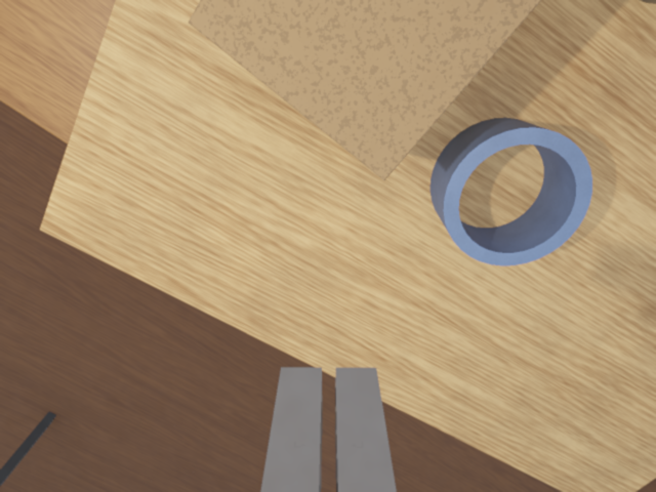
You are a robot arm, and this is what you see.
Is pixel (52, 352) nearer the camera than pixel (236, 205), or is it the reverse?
Pixel (236, 205).
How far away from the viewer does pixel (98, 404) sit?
Around 5.6 feet.
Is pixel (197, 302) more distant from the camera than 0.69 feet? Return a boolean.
True
